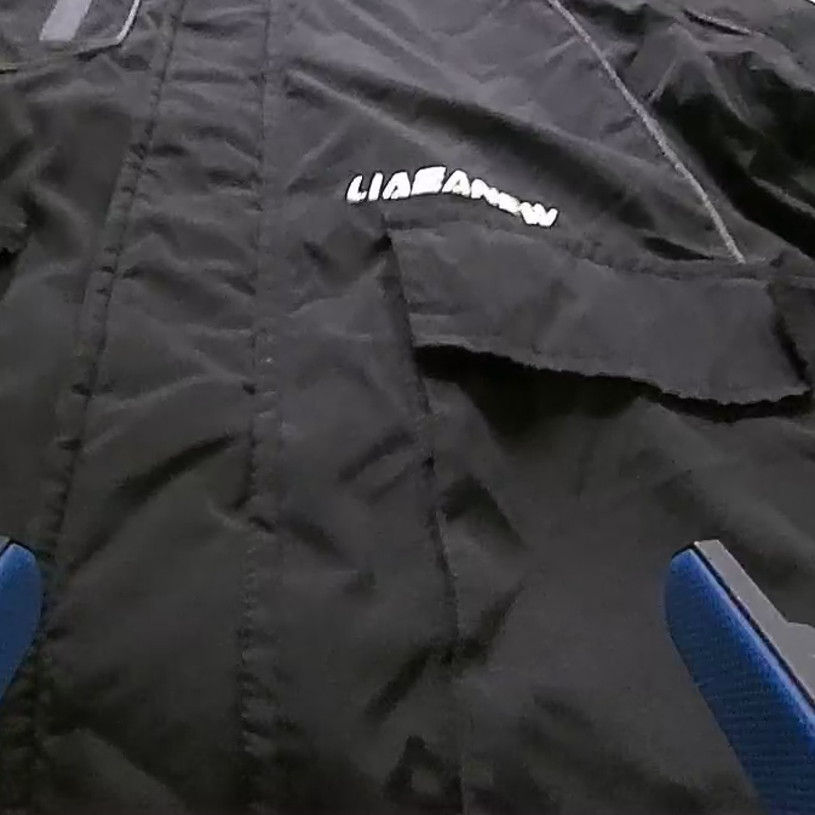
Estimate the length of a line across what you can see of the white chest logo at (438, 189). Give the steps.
Actual span ≈ 6.0 cm
Endpoints: (352, 179), (526, 201)
Span in pixels = √((526 − 352)² + (201 − 179)²) = 175 px
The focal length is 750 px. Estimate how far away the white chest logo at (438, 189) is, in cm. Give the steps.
Depth = focal length × actual span ÷ span in pixels = 750 × 6.0 ÷ 175 = 25.7 cm
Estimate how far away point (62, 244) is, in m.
0.20
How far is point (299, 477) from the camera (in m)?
0.16
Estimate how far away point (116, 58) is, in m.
0.26
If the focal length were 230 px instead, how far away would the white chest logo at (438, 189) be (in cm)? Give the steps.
Depth = focal length × actual span ÷ span in pixels = 230 × 6.0 ÷ 175 = 7.9 cm
